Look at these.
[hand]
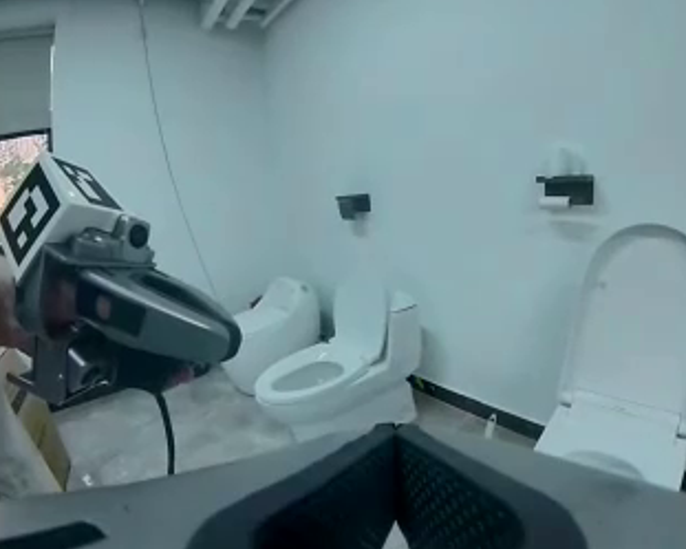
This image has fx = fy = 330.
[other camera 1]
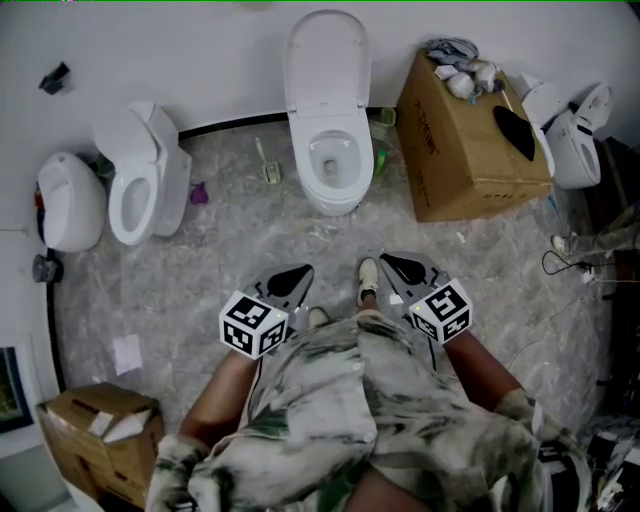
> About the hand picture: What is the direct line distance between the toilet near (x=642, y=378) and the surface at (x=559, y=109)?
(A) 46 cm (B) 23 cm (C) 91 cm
C
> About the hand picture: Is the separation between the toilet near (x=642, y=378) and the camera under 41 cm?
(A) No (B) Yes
A
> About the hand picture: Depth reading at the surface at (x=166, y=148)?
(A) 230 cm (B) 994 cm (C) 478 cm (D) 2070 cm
A
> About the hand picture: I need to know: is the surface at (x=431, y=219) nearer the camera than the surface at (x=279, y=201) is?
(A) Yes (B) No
A
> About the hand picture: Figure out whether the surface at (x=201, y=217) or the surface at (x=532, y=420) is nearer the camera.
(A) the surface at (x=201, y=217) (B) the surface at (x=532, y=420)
B
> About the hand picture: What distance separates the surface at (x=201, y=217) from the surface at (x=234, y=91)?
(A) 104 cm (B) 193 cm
A
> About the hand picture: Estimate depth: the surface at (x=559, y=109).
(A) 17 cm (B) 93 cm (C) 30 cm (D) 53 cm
B
